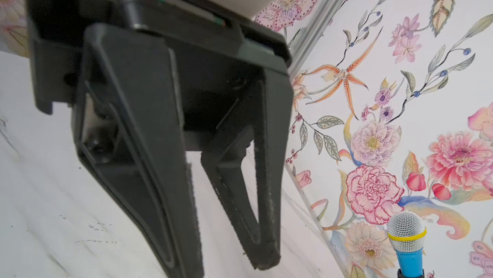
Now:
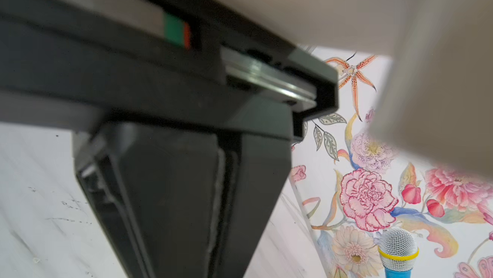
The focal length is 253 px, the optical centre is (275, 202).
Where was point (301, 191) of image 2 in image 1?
[309, 195]
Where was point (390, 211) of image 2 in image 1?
[397, 201]
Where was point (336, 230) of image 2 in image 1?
[347, 228]
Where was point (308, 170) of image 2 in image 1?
[313, 174]
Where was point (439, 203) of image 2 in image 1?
[444, 186]
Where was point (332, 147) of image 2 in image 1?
[333, 149]
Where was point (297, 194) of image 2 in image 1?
[305, 198]
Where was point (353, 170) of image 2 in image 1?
[356, 168]
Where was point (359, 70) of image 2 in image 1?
[349, 72]
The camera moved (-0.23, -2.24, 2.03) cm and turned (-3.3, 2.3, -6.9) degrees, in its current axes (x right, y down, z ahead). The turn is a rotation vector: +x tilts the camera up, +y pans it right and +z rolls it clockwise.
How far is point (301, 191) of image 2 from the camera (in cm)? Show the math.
Same point in image 1: (309, 195)
Lens distortion: small
Corrected for the turn = (309, 195) rotated by (3.3, -2.3, 6.9) degrees = (300, 184)
Disparity in y = 184 - 191 = -7 px, too small to triangulate
Estimated depth ≈ 75.8 cm
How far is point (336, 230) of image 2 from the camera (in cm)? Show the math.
Same point in image 1: (347, 228)
Lens distortion: small
Corrected for the turn = (347, 228) rotated by (3.3, -2.3, 6.9) degrees = (333, 221)
Disparity in y = 221 - 230 = -9 px, too small to triangulate
Estimated depth ≈ 67.9 cm
